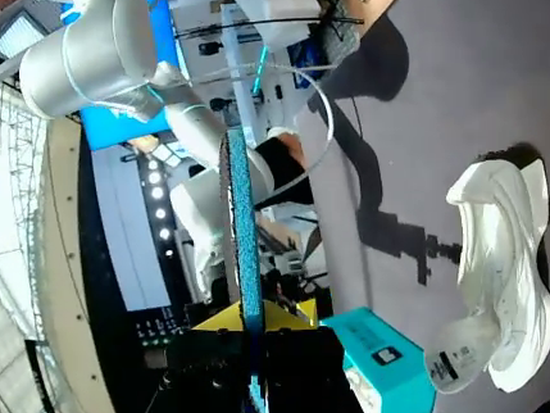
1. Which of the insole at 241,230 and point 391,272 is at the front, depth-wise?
Going with the insole at 241,230.
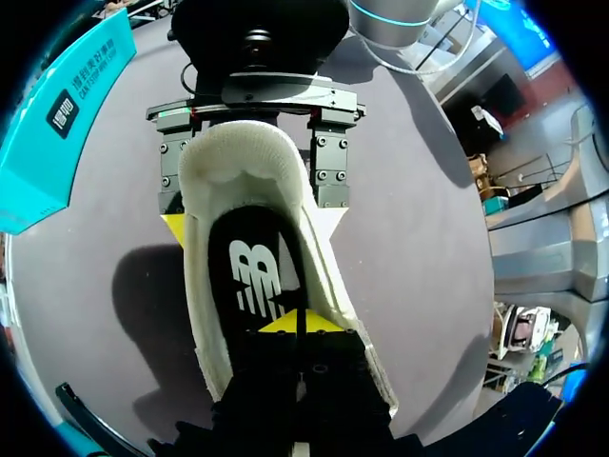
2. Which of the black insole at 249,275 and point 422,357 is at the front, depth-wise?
Going with the black insole at 249,275.
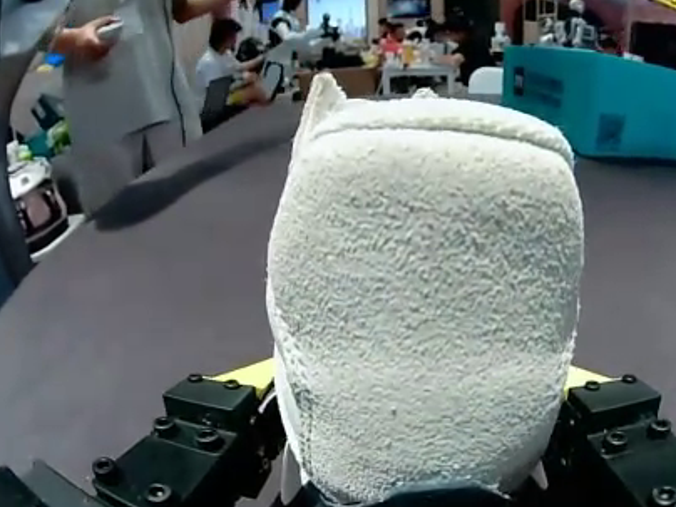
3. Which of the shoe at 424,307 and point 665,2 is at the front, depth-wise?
Going with the shoe at 424,307.
